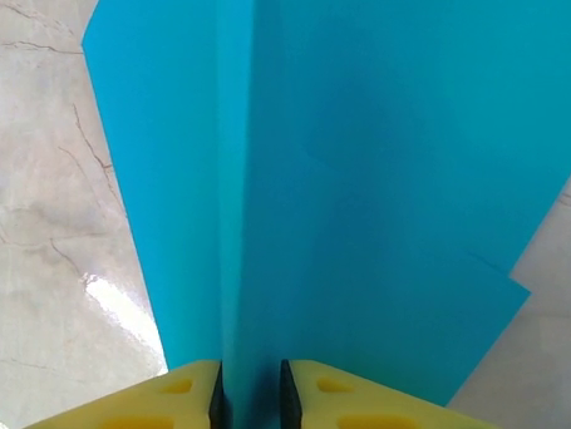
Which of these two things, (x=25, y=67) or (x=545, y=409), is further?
(x=25, y=67)

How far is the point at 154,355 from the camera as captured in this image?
0.10 metres

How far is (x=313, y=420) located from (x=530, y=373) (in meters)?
0.04

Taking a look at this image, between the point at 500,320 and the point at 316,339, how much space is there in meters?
0.03

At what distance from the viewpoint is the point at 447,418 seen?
0.229 ft

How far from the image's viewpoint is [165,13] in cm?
9.9

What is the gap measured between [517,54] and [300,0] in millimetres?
39

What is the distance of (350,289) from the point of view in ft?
0.30

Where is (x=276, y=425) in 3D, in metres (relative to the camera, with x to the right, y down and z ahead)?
(-0.002, 0.040, 0.093)

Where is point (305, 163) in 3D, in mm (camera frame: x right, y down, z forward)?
(4, -9, 92)

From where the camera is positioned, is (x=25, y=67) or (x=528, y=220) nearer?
(x=528, y=220)

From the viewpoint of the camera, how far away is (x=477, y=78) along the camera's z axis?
0.276 feet

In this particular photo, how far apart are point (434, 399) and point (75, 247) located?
7.9 cm

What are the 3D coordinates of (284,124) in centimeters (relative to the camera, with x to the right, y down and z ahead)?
(0.0, -1.7, 9.3)

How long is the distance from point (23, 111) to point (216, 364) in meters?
0.07

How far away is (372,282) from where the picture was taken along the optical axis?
90 millimetres

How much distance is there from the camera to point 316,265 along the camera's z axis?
9.2cm

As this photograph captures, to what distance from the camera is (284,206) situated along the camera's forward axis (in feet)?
0.30

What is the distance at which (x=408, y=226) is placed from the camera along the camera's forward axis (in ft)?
0.29
